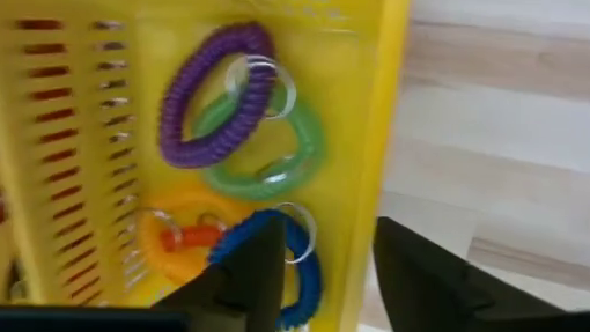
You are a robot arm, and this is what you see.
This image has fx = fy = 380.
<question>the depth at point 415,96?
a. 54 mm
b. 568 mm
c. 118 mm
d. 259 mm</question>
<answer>d.</answer>
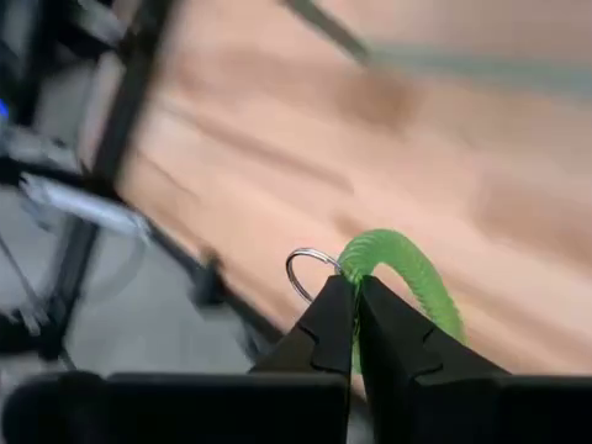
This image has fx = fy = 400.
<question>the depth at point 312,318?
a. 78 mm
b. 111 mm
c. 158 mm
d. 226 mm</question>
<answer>a.</answer>
